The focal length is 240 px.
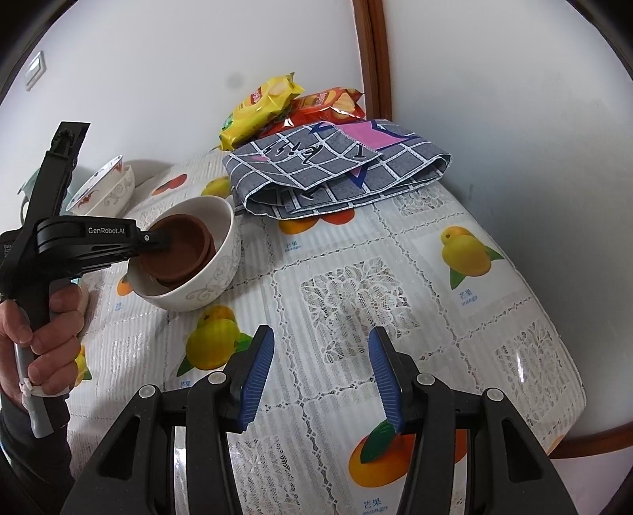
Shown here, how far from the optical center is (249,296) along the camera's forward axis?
0.705 ft

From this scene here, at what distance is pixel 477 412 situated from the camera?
0.06 meters

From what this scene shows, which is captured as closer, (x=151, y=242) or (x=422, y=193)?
(x=151, y=242)

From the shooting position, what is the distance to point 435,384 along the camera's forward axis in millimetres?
71

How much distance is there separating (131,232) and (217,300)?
0.10 m

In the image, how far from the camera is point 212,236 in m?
0.23

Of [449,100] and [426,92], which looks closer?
[449,100]

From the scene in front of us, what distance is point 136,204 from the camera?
38.6cm

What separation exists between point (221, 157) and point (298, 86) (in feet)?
0.68

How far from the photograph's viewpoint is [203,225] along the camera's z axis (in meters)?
0.20

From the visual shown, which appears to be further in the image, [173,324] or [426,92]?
[426,92]

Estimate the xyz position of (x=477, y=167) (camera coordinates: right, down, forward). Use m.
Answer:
(0.260, -0.171, 0.320)

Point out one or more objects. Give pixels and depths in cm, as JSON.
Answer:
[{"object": "white bowl", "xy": [214, 285], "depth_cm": 18.3}]

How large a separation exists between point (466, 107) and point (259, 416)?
1.564ft

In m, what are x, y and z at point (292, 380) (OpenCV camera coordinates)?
(-0.021, 0.080, 0.165)

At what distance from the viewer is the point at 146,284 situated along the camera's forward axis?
0.18 metres

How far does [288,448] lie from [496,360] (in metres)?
0.17

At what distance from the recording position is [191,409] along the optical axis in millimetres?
58
